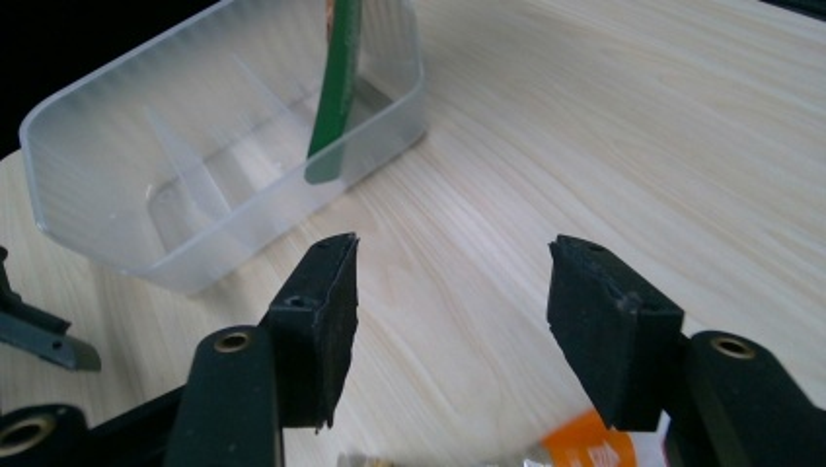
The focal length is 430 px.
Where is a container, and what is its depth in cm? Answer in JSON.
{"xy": [164, 144], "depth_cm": 31.9}
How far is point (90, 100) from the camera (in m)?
0.29
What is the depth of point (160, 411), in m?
0.06
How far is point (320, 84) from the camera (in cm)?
37.7
